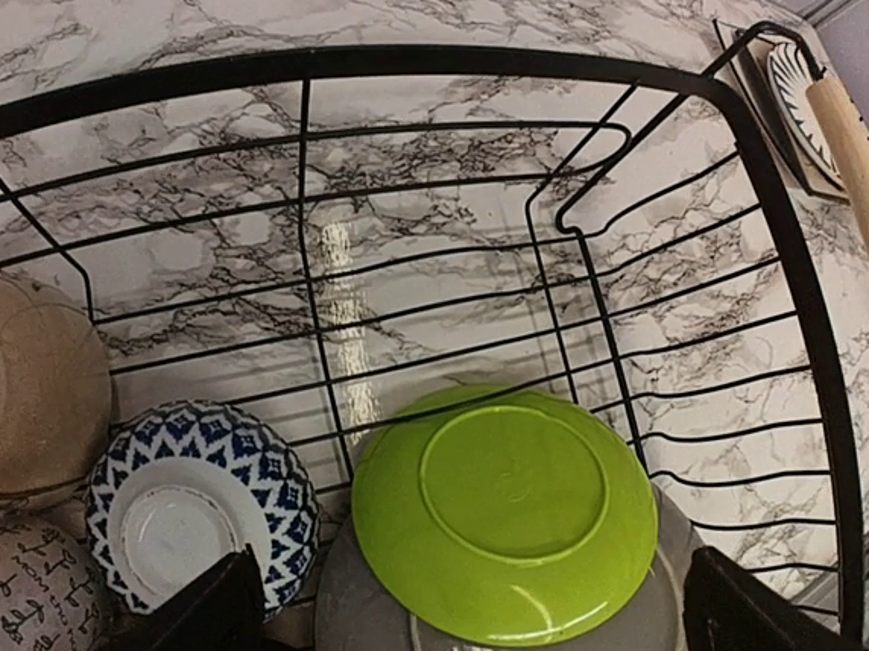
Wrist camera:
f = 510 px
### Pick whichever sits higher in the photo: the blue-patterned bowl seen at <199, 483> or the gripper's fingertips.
the blue-patterned bowl seen at <199, 483>

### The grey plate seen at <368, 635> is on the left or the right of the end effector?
left

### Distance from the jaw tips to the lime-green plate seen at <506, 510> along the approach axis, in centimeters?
9.6 centimetres

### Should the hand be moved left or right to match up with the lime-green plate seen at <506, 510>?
right

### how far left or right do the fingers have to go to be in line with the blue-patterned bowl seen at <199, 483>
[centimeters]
left 10.4 centimetres

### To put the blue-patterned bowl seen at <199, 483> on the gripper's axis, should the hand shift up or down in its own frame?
down

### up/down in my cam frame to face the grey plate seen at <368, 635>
down

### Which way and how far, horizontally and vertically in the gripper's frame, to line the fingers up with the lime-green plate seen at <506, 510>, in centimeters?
right 1.6 centimetres; down 7.7 centimetres

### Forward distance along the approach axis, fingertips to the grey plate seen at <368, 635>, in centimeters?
5.0 centimetres

